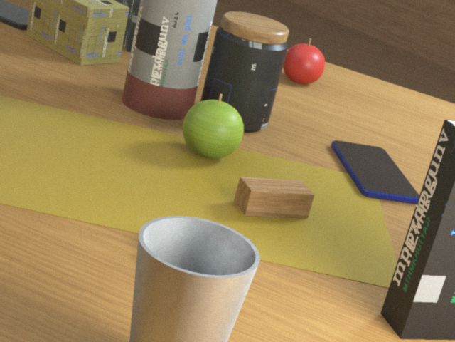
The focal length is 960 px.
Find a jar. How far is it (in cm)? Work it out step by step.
Position in the image: (247, 66)
Edges: (209, 62), (279, 80)
Apparent size = √((279 - 209)² + (80 - 62)²) = 72 px
True size ≈ 8.6 cm
Depth = focal length · true size / apparent size = 960 · 8.6 / 72 = 114.7 cm
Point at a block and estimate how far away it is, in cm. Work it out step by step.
Position in the image: (274, 197)
Edges: (235, 196), (312, 200)
Apparent size = √((312 - 235)² + (200 - 196)²) = 77 px
True size ≈ 7.7 cm
Depth = focal length · true size / apparent size = 960 · 7.7 / 77 = 96.0 cm
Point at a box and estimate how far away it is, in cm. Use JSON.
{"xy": [79, 28], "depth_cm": 124.6}
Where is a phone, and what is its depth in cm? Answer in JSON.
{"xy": [375, 172], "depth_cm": 111.3}
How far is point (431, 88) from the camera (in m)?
4.309
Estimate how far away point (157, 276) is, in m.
0.596
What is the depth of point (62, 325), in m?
0.701
